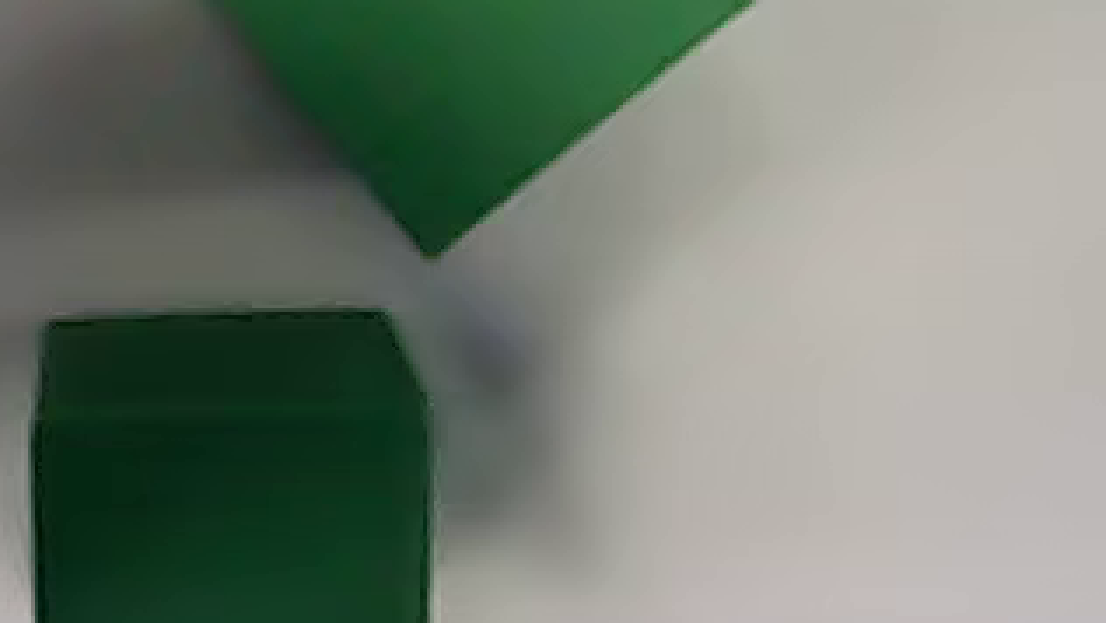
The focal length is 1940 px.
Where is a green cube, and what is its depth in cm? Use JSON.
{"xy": [229, 460], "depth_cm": 9.8}
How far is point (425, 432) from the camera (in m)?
0.100
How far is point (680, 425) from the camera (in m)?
0.120
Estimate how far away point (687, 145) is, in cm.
11.6
